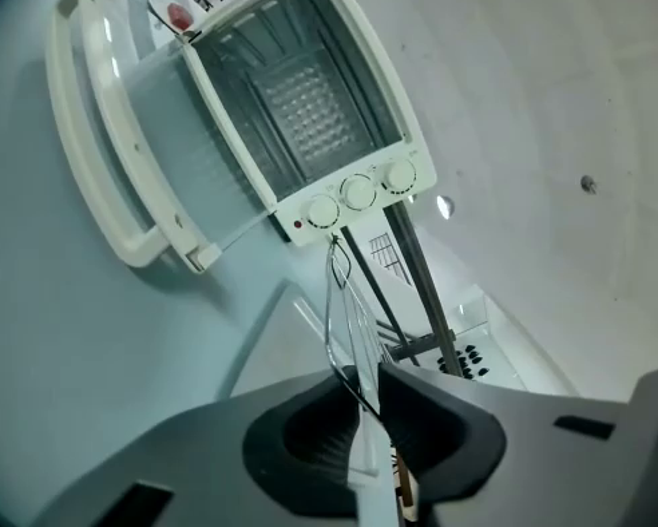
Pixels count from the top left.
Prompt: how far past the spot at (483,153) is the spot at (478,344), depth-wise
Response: About 2.6 feet further away.

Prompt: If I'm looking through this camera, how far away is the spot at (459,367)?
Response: About 3.2 feet from the camera.

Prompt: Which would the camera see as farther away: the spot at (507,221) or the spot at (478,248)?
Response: That's the spot at (478,248).

